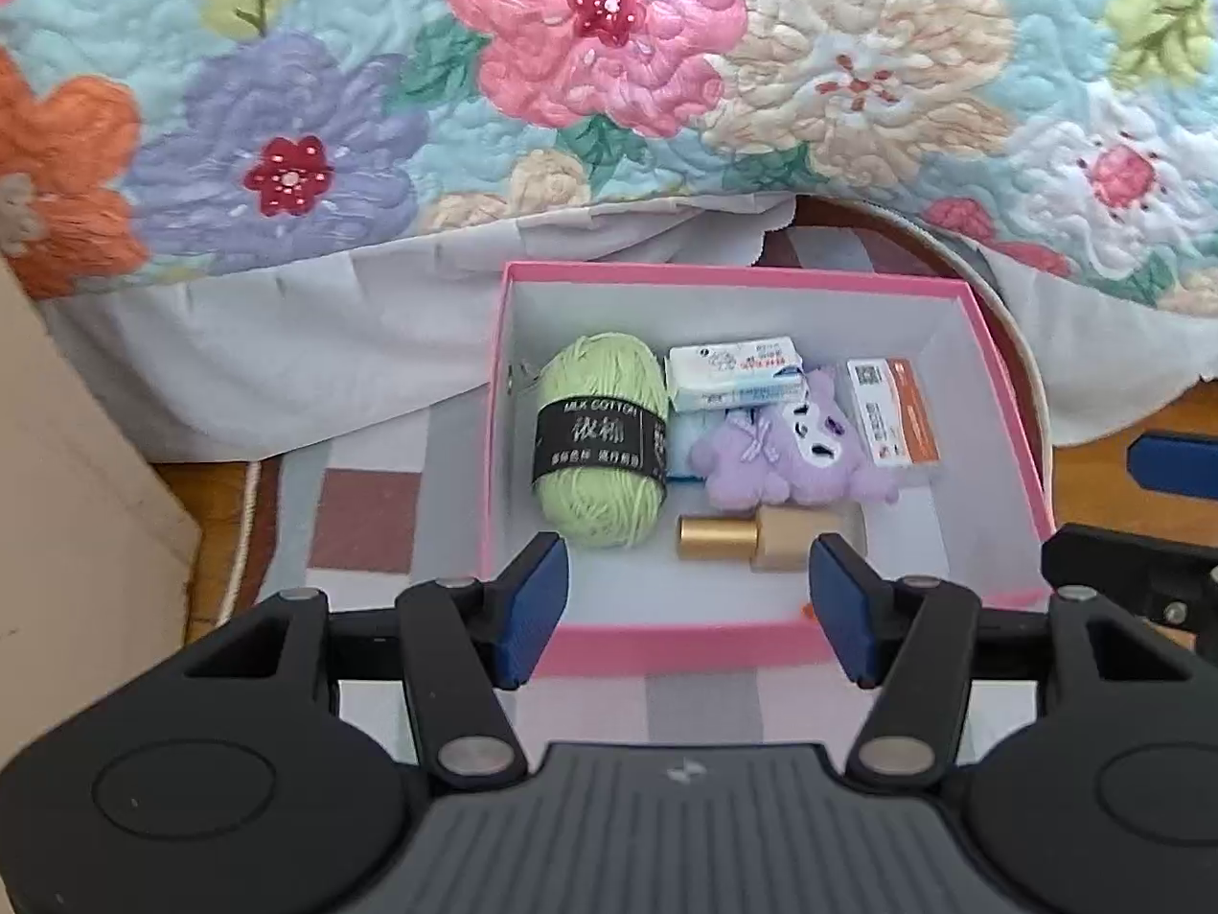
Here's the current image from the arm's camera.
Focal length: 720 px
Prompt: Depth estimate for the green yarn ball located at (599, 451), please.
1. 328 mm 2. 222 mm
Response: 1

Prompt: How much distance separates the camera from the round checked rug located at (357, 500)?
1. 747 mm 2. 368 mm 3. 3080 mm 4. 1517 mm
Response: 2

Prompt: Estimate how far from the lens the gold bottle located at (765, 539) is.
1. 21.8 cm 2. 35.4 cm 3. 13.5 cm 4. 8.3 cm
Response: 2

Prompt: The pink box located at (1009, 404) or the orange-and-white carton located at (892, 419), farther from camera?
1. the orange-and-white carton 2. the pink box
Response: 1

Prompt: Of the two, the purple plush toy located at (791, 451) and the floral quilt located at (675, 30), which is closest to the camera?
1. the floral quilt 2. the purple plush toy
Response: 1

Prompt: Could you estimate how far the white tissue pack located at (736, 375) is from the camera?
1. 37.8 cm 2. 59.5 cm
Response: 1

